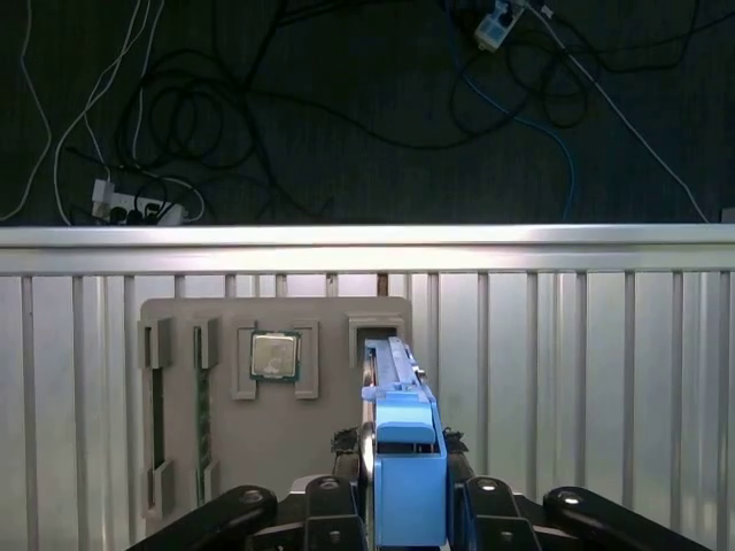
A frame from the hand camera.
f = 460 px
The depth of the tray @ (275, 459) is 350 mm.
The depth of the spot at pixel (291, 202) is 1164 mm.
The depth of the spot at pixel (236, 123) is 1158 mm.
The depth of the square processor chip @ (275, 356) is 337 mm.
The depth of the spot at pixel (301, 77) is 1157 mm.
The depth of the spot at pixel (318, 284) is 356 mm.
